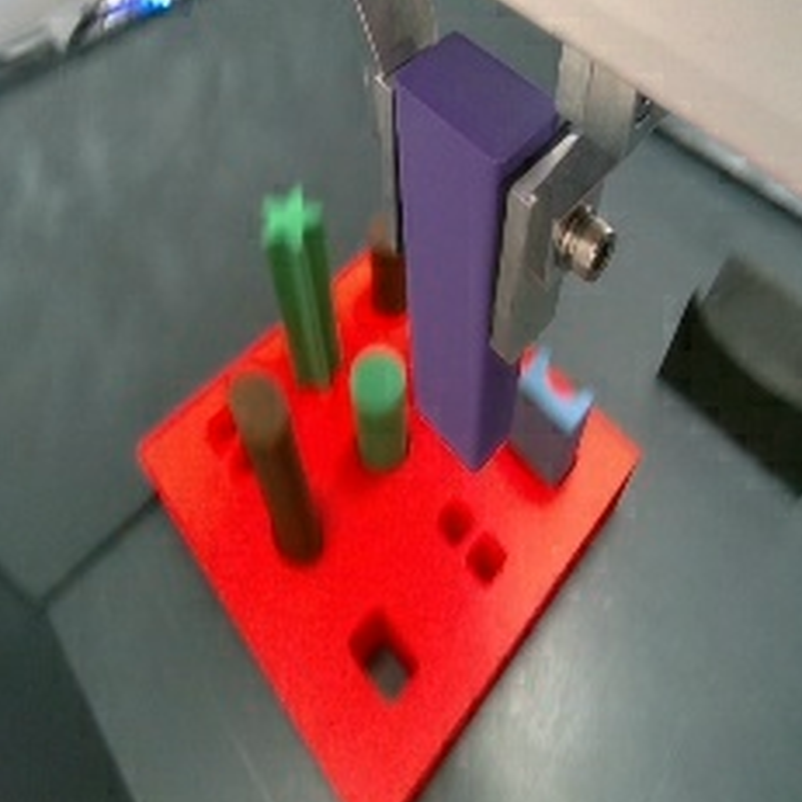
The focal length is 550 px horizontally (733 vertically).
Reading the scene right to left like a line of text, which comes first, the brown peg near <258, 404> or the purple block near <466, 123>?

the purple block

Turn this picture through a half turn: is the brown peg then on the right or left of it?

right

